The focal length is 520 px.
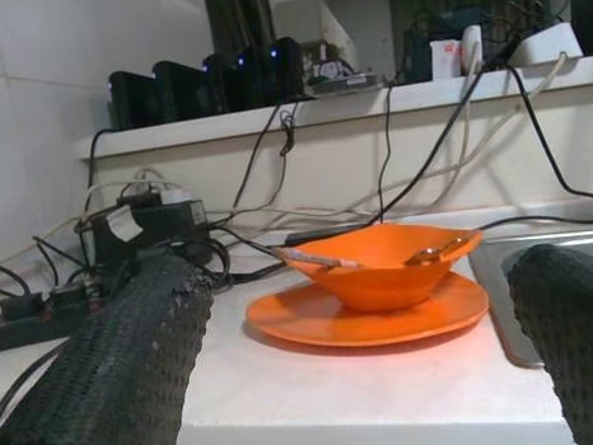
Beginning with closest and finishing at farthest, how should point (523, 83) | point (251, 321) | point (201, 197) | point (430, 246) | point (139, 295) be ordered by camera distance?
point (139, 295) → point (251, 321) → point (430, 246) → point (523, 83) → point (201, 197)

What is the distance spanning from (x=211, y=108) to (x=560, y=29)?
1.863ft

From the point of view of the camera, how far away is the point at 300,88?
84.7 centimetres

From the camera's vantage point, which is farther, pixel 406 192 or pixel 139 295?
pixel 406 192

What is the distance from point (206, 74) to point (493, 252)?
0.575m

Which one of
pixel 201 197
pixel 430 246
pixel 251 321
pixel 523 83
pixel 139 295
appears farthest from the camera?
pixel 201 197

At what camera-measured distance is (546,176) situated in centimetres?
77.7

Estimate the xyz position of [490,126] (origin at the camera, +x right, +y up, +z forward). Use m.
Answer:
(0.299, 0.147, 0.782)

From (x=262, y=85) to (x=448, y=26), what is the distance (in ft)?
1.041

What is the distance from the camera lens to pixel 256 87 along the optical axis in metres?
0.898

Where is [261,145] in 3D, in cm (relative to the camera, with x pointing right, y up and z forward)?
(-5.8, 12.8, 87.5)

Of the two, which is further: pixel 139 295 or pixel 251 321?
pixel 251 321

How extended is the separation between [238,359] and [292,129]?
44.6cm

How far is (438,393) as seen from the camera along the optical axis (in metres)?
0.340

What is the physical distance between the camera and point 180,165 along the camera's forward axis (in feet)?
3.018

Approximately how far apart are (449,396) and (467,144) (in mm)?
543

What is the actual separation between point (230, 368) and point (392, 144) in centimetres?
49.5

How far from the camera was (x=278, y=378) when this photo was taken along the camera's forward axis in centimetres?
40.6

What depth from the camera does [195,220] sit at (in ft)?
2.787

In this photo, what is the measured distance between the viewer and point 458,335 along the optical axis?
0.425m

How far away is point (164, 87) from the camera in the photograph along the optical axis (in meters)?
0.918

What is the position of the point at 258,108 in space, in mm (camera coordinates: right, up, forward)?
(-59, 182, 840)

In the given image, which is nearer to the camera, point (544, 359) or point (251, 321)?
point (544, 359)
